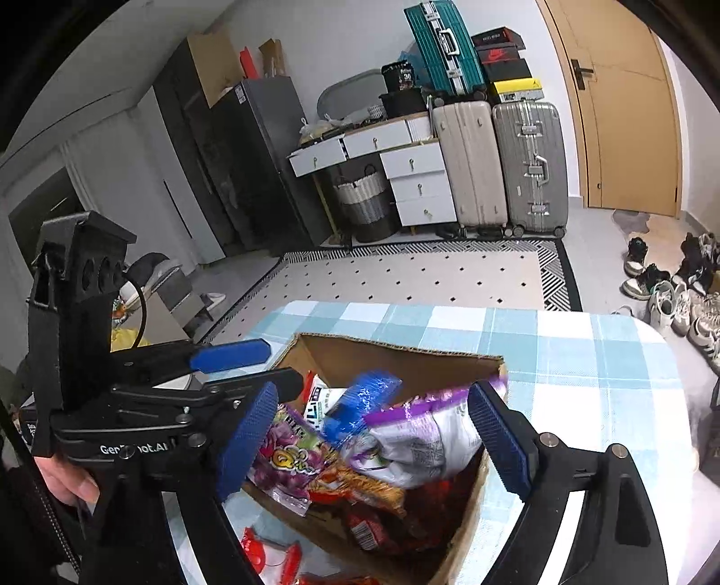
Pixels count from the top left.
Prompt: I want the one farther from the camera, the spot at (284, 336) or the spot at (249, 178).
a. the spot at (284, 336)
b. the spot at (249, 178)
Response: b.

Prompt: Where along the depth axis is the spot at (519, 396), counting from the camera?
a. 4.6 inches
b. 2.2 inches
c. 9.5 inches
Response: c.

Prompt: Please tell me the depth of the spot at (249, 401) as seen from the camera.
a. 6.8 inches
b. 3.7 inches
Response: b.

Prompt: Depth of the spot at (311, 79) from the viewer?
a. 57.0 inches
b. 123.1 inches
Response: a.

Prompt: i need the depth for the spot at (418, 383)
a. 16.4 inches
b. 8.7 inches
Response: b.

